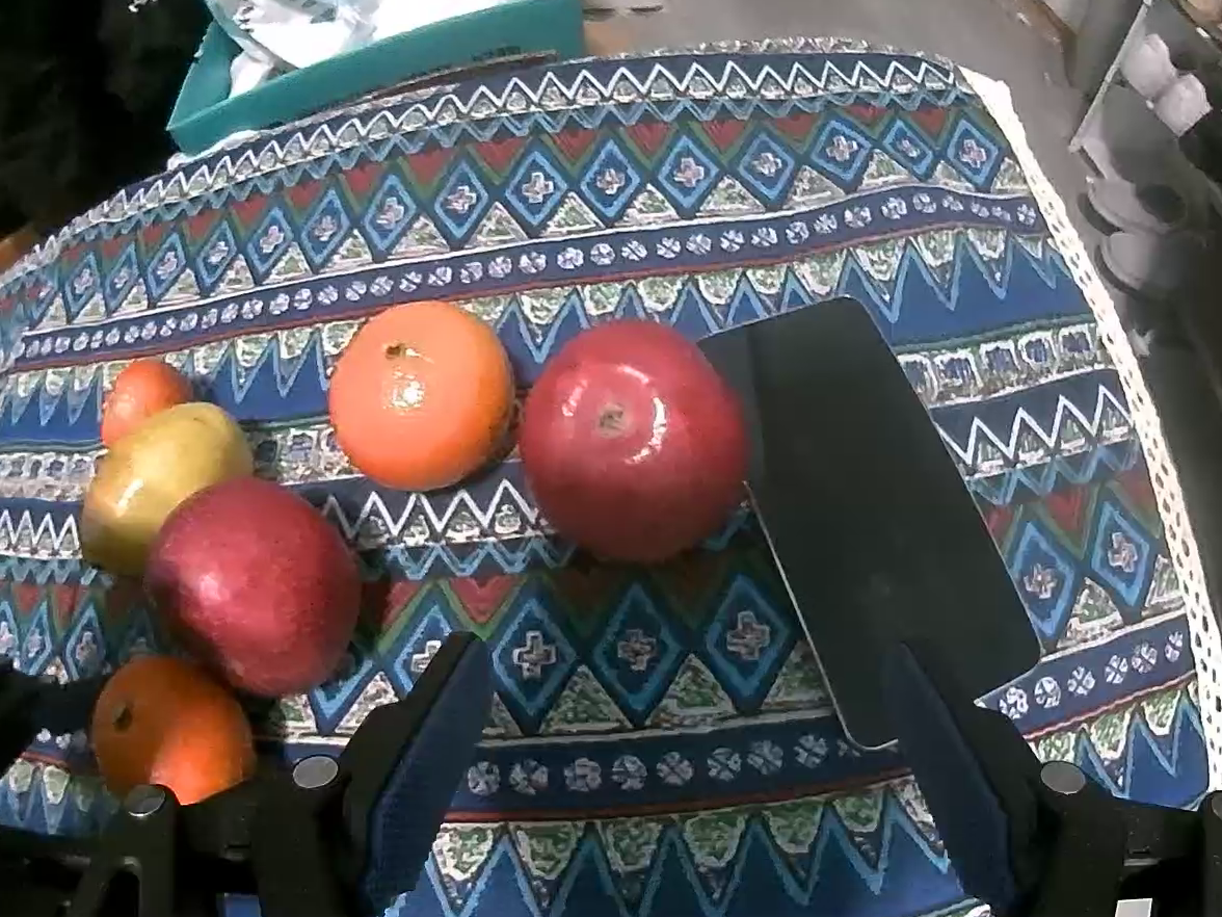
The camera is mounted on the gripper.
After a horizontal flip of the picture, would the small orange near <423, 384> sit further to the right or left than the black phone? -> right
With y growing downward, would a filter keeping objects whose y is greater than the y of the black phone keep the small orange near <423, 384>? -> no
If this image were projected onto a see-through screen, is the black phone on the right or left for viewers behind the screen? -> left
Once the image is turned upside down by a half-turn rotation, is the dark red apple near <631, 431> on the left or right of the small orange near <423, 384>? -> left
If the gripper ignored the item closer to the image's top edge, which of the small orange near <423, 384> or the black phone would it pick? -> the black phone
